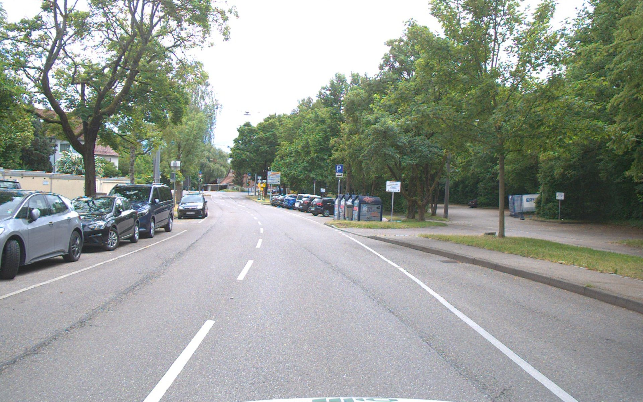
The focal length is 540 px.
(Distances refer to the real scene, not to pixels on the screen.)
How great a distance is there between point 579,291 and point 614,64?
13.4m

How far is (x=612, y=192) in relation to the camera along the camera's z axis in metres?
39.5

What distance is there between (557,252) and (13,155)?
1973 inches

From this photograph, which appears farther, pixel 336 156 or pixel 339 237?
pixel 336 156

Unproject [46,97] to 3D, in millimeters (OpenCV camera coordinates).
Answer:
(-11787, -4003, 22741)

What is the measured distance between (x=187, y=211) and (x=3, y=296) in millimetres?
27209

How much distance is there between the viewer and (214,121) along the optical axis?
61385 millimetres

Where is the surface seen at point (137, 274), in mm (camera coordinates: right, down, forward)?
(-3739, 1445, 10693)

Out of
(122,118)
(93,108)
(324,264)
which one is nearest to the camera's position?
(324,264)

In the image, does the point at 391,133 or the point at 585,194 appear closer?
the point at 391,133

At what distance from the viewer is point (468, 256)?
13271 millimetres

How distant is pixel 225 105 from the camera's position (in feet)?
199

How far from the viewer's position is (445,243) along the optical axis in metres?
16.7

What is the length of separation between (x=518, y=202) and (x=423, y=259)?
42.4 meters

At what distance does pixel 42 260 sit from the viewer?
35.3ft

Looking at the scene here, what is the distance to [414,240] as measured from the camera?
1749cm

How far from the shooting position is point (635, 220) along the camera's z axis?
36731 mm

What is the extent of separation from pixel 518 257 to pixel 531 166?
146 feet

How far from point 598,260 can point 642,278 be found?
254 centimetres

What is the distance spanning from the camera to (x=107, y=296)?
8329mm

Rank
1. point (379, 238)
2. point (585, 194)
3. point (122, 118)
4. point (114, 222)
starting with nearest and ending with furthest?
point (114, 222) < point (379, 238) < point (122, 118) < point (585, 194)

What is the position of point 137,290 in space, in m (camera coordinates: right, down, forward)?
(-3.11, 1.45, 8.86)

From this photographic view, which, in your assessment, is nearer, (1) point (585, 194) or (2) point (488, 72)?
(2) point (488, 72)
